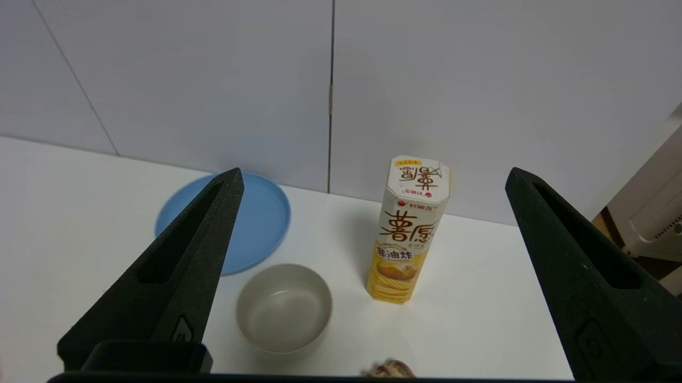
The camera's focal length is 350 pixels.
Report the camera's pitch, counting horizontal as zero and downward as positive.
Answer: 45 deg
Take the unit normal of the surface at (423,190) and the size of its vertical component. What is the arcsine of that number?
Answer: 83 deg
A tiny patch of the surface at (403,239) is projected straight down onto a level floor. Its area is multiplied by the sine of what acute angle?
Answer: 0 deg
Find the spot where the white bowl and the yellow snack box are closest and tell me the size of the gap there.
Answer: 2.0 in
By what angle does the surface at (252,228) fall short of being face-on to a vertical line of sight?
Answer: 2 deg
